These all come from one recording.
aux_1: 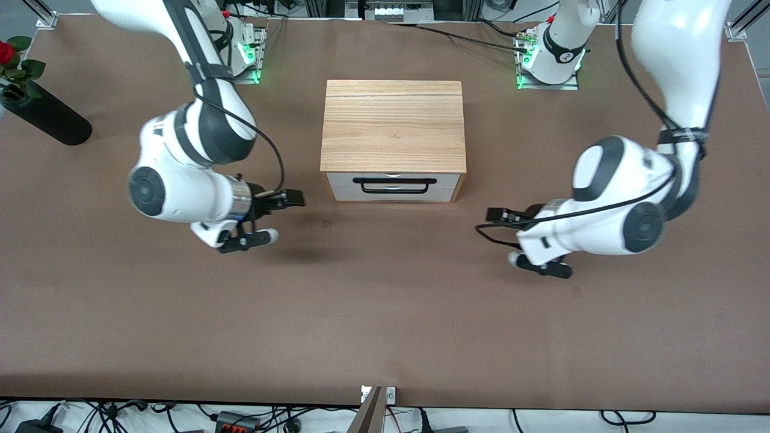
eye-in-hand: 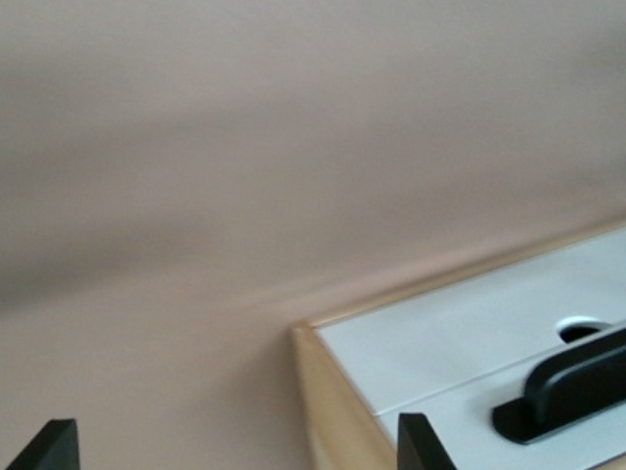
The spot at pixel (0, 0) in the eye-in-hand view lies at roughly 0.27 m from the camera.
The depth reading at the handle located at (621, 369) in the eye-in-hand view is 0.32 m.
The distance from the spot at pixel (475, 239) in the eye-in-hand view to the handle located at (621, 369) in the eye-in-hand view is 0.17 m.
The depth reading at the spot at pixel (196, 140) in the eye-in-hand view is 0.34 m.
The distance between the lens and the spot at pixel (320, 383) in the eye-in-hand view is 0.40 m.
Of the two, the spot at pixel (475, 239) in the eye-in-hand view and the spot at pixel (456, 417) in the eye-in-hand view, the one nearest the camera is the spot at pixel (456, 417) in the eye-in-hand view.
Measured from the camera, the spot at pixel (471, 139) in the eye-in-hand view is 0.42 m away.
